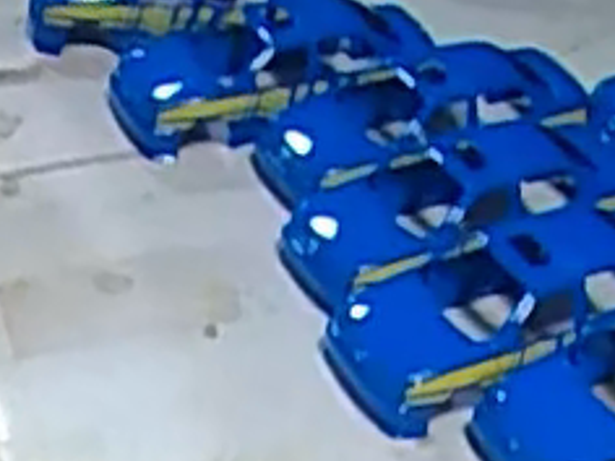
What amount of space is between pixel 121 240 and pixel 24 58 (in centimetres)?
13.0

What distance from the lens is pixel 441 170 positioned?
55.1cm

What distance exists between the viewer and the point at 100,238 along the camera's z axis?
0.548 metres

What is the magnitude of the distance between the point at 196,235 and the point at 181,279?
0.086ft

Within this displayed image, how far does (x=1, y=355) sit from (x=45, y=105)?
0.142 metres

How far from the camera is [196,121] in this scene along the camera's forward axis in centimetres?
58.3

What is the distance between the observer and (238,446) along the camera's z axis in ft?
1.538

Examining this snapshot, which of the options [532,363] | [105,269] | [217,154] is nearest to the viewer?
[532,363]

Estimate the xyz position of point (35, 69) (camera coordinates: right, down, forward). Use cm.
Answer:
(-11.0, -6.5, 62.9)

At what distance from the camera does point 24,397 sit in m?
0.488

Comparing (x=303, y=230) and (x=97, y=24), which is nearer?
(x=303, y=230)

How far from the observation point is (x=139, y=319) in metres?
0.516

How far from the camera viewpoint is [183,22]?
634 mm

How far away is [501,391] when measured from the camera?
473 mm

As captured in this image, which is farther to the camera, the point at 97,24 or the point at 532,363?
the point at 97,24

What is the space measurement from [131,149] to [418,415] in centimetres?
17.8

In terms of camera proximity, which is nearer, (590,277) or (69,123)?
(590,277)

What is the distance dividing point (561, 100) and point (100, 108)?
181 mm

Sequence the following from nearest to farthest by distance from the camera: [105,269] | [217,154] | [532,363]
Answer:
[532,363], [105,269], [217,154]

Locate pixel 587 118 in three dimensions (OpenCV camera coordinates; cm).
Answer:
(10.7, -4.3, 59.2)

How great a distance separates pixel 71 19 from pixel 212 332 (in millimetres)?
187

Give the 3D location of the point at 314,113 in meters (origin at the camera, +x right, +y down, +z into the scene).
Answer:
(0.003, -0.045, 0.595)

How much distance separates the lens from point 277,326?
0.517 m
